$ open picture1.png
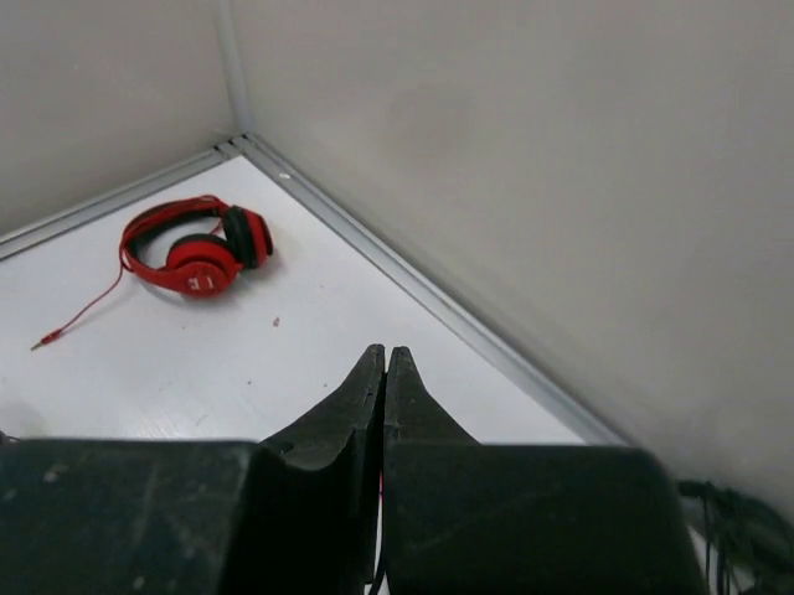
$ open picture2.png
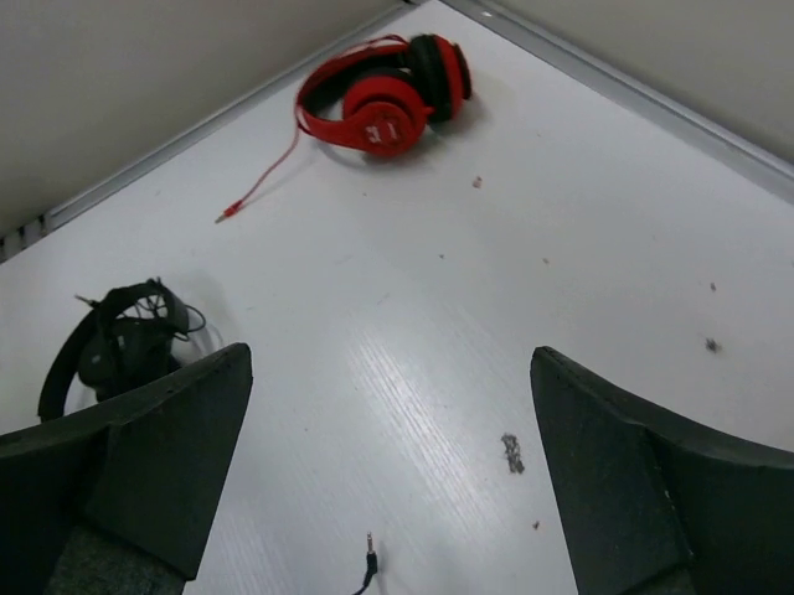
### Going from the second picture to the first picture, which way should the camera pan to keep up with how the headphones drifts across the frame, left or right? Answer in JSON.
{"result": "left"}

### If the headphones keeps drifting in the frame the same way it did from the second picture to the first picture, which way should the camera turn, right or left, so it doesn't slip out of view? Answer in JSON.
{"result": "left"}

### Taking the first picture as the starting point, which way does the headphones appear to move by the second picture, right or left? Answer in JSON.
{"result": "right"}

